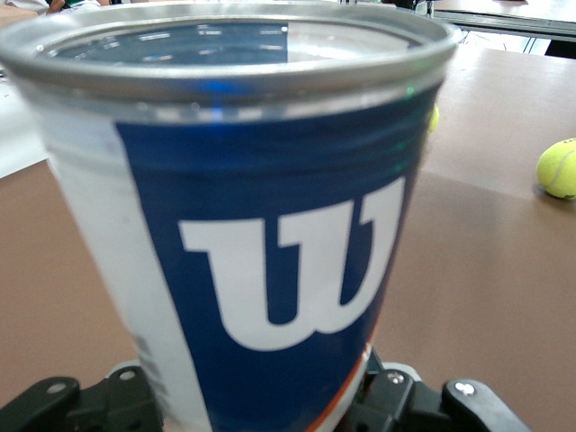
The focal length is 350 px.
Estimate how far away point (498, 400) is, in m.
0.099
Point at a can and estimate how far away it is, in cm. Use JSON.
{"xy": [235, 143], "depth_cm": 5.2}
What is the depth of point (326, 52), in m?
0.121
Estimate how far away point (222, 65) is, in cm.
11.9
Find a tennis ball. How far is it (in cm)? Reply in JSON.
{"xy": [556, 164], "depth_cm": 36.6}
